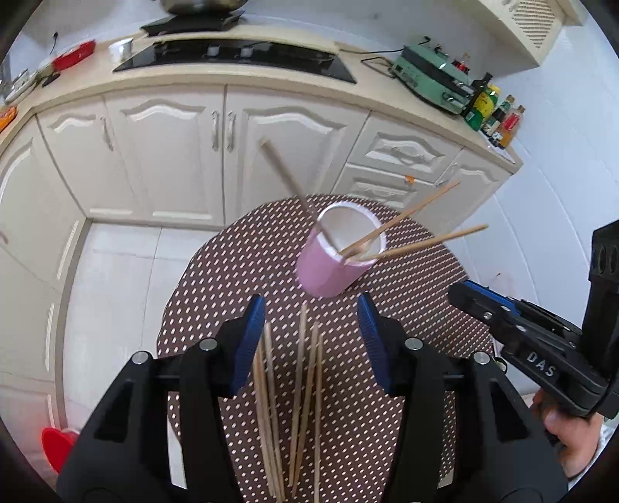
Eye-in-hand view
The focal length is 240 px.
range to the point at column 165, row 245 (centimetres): 96.0
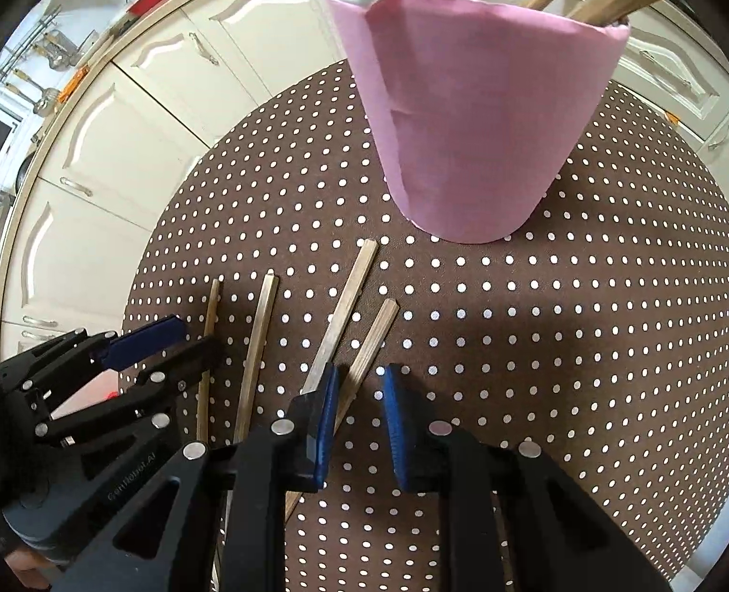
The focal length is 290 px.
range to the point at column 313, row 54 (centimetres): 48.8
